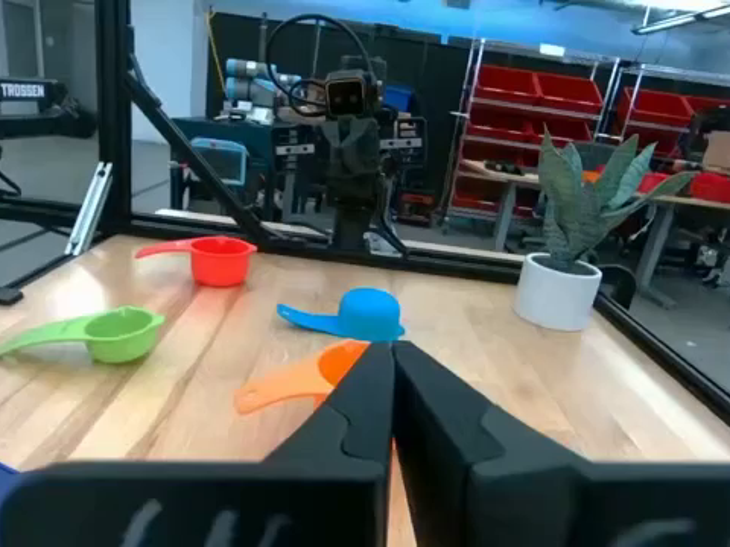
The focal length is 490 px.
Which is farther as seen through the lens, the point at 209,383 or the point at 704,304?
the point at 704,304

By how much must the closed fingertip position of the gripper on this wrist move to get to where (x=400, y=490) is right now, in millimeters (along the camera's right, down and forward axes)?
(19, 125, 216)

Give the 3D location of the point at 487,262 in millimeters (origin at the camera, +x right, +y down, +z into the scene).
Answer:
(195, -18, 798)

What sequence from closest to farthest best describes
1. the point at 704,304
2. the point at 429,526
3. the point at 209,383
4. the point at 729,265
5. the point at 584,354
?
1. the point at 429,526
2. the point at 209,383
3. the point at 584,354
4. the point at 704,304
5. the point at 729,265

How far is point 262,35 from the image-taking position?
4.26 m

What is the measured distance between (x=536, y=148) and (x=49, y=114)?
3.89 m

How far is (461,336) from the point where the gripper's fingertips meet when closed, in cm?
47.1

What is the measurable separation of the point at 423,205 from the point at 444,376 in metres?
4.12

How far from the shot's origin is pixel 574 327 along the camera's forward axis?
0.62 meters

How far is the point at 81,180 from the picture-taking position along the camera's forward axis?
423.9 cm

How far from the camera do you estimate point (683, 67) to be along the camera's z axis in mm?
4376

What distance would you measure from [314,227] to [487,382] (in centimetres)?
47.0

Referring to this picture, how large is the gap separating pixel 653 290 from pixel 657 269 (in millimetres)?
595

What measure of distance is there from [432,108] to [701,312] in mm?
2467

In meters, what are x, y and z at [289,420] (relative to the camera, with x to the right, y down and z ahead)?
(-0.059, 0.113, 0.376)

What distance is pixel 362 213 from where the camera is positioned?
73.3cm

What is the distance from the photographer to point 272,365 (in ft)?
1.46

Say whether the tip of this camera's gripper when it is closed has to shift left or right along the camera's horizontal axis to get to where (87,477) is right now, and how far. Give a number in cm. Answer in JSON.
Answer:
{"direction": "left", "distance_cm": 2.5}

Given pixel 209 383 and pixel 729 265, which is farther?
pixel 729 265

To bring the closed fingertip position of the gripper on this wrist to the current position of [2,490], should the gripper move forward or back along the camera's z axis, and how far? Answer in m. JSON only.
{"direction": "forward", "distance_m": 0.144}

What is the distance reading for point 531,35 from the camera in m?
4.36

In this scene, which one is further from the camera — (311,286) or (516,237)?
(516,237)

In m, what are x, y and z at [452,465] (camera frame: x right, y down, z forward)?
(0.011, 0.025, 0.064)

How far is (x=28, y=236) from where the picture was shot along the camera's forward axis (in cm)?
282.8

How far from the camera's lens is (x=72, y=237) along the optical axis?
63.4 centimetres

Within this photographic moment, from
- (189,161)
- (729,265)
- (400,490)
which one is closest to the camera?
(400,490)

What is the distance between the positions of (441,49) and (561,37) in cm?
113.3
